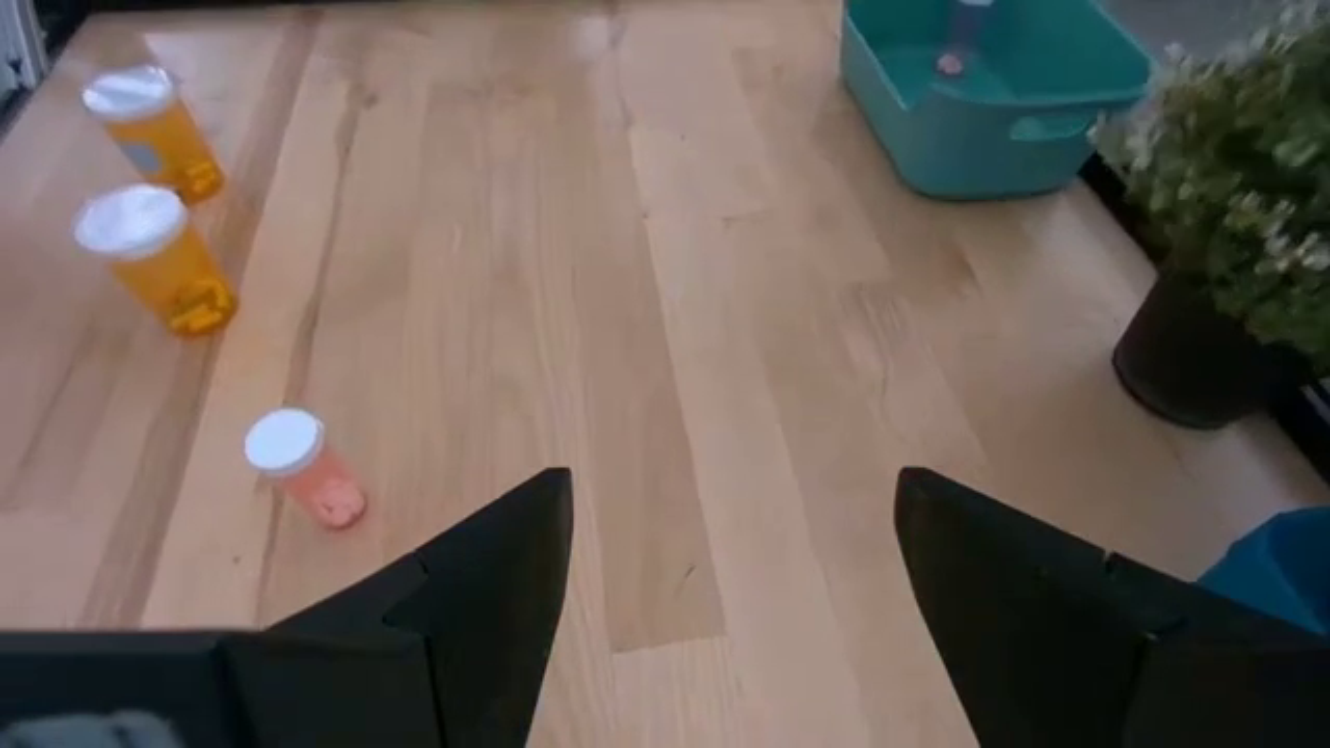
Tell me the width of the pink bottle located at [287, 453] in the real world. Tell me briefly.
=> Best guess: 2.3cm.
What is the Euclidean distance between the white cap located at [131, 221] and the pink bottle located at [287, 453]? Tell me briefly.
=> They're about 16.3cm apart.
